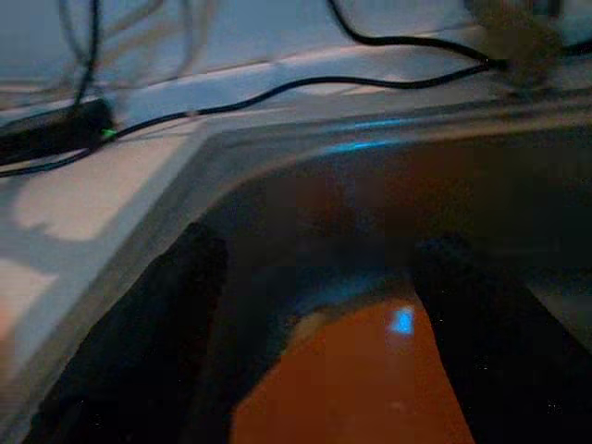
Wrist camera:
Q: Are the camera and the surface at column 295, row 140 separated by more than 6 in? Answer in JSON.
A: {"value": true}
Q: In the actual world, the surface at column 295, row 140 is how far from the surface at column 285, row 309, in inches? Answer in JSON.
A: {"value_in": 6.0}
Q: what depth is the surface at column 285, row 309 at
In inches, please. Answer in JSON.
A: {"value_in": 13.3}
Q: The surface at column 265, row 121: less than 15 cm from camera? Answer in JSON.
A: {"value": false}
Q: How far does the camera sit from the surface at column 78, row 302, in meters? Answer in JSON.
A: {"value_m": 0.208}
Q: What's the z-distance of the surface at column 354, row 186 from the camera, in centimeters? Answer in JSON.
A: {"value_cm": 29.9}
